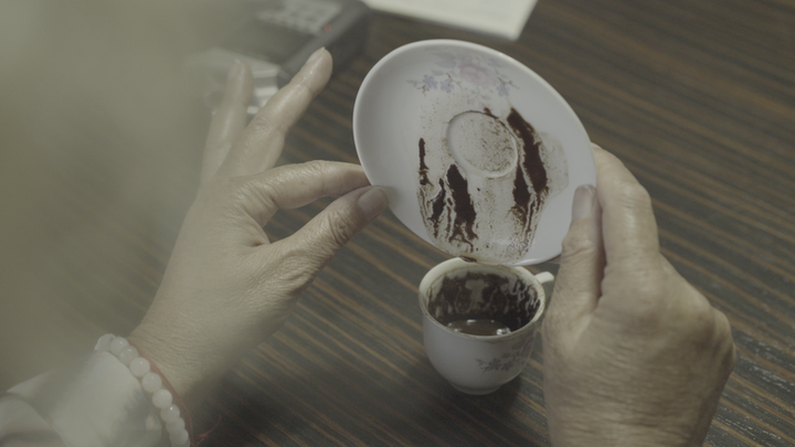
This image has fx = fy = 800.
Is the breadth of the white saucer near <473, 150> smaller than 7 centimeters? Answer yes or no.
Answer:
No
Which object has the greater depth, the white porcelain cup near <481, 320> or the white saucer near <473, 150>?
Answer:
The white porcelain cup
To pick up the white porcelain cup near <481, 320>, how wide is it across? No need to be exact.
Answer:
About 6 centimeters
